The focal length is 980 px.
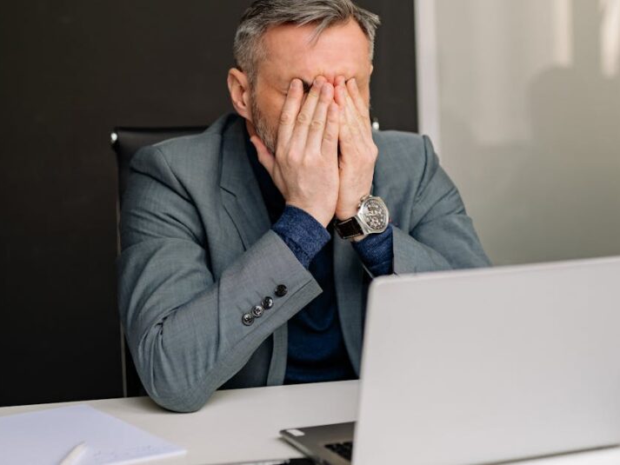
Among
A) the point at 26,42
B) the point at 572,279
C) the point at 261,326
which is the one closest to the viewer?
the point at 572,279

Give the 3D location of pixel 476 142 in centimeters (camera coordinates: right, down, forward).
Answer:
(56, -30, 333)

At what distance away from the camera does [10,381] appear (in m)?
2.92

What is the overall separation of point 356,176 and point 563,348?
0.77 metres

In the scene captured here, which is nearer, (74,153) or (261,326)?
(261,326)

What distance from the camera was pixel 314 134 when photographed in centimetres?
170

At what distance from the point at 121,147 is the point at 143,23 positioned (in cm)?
113

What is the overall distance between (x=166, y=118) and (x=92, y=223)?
39 centimetres

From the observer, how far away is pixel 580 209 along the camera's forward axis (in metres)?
3.28

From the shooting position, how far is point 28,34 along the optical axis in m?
2.88

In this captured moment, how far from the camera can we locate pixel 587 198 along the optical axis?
3267 millimetres

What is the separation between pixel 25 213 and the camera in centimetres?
289

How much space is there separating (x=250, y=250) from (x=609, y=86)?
2074mm

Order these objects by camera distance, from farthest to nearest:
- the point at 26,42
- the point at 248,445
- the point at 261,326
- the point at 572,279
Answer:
1. the point at 26,42
2. the point at 261,326
3. the point at 248,445
4. the point at 572,279

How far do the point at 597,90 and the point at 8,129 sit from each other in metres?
1.87

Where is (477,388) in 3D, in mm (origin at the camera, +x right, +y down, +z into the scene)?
(166, 155, 974)

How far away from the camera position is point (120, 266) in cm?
170

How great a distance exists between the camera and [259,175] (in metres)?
1.87

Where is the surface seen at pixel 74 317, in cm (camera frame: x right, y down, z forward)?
(-71, 26, 296)

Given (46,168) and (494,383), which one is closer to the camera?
(494,383)

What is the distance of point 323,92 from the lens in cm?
172

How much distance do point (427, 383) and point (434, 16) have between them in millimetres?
2535

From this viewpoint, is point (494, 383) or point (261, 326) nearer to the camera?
point (494, 383)
